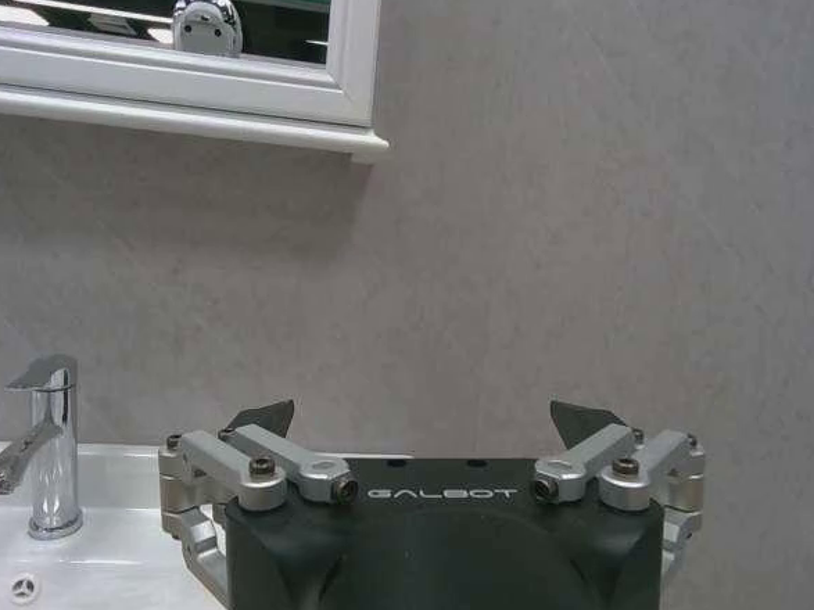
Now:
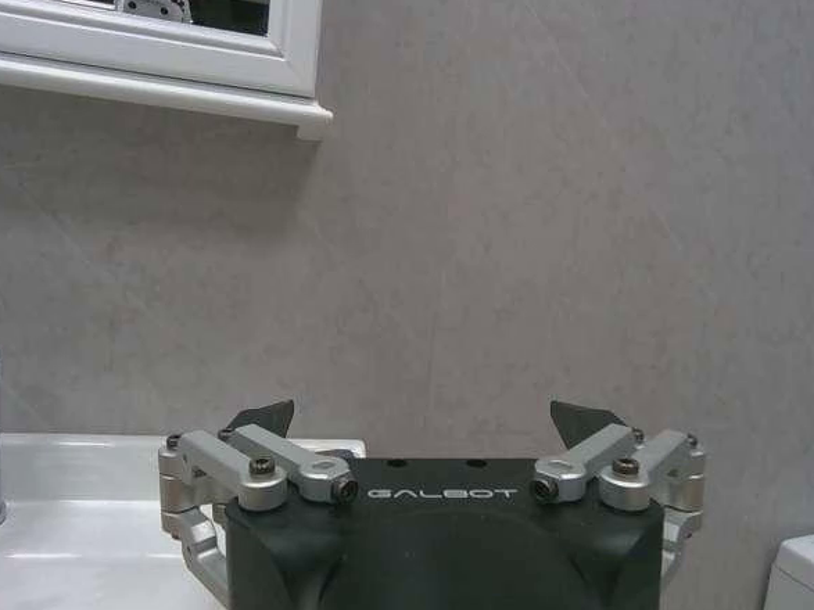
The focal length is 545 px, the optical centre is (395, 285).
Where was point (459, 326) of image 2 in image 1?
[509, 344]
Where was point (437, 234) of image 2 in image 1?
[488, 254]
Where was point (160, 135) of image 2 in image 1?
[221, 162]
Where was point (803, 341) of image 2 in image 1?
out of view
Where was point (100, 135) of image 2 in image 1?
[166, 163]
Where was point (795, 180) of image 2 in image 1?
out of view
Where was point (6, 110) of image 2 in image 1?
[82, 142]
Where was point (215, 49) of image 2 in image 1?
[277, 83]
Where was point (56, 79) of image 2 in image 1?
[131, 117]
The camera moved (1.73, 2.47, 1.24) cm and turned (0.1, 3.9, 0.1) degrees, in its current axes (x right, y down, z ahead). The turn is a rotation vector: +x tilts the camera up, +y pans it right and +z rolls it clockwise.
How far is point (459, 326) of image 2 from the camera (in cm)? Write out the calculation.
Same point in image 1: (509, 344)
Lens distortion: small
Corrected for the turn = (509, 344) rotated by (-0.1, -3.9, -0.1) degrees = (471, 344)
Disparity in y = 344 − 326 = 18 px
Pixels from centre = 344 − 285 = 59 px
Depth = (focal length × move down − pixels from centre × move ahead) / disparity = (545 × 2.47 − 59 × 1.24) / 18 = (1346.15 − 73.16) / 18 = 1272.99 / 18 = 70.7 cm
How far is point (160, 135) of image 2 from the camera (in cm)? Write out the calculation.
Same point in image 1: (221, 162)
Lens distortion: small
Corrected for the turn = (221, 162) rotated by (-0.1, -3.9, -0.1) degrees = (179, 160)
Disparity in y = 160 − 135 = 25 px
Pixels from centre = 160 − 285 = -125 px
Depth = (focal length × move down − pixels from centre × move ahead) / disparity = (545 × 2.47 − (-125) × 1.24) / 25 = (1346.15 − (-155)) / 25 = 1501.15 / 25 = 60.0 cm
